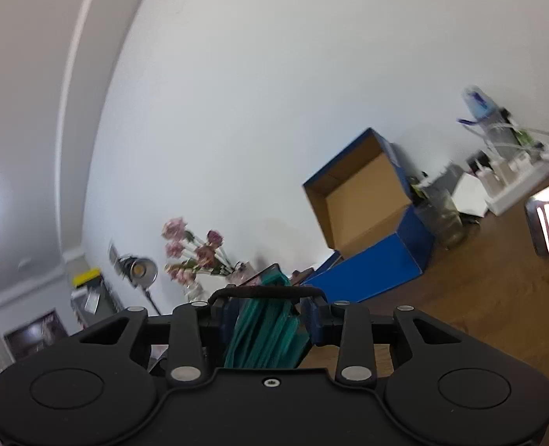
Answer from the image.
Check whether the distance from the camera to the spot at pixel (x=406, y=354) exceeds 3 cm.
Yes.
